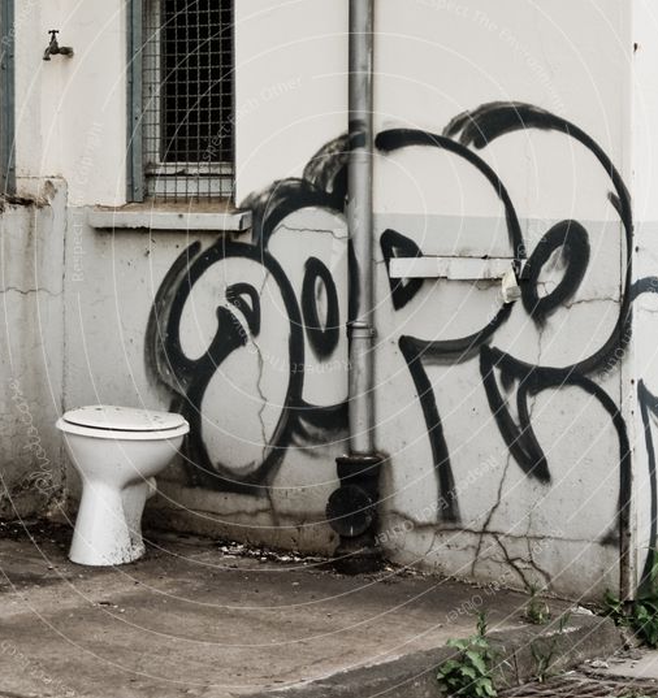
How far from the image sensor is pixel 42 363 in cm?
917

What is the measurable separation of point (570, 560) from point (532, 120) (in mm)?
1971

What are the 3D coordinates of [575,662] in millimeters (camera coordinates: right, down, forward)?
(1032, 1310, 7347)

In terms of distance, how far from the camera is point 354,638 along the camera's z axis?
7.15m

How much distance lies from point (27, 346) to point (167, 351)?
2.58ft

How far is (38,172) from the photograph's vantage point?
910 centimetres

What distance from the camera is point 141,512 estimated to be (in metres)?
8.46

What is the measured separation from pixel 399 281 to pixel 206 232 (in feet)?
3.69

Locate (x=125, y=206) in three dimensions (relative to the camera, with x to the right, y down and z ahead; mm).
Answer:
(-1054, -740, 9000)

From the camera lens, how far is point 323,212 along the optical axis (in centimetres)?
832

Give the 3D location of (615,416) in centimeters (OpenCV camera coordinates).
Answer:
(125, 29, 762)

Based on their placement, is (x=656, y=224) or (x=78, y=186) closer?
(x=656, y=224)

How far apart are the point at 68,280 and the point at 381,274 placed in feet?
6.13

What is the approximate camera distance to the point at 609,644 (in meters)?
7.55

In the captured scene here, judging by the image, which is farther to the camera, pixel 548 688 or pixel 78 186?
pixel 78 186

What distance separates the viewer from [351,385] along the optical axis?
27.0 feet

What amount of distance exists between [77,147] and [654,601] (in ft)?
12.3

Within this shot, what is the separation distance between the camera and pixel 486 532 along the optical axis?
7.98 meters

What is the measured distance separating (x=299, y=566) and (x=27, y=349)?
1.92 meters

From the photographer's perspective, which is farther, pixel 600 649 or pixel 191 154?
pixel 191 154

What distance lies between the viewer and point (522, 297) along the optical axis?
781 centimetres
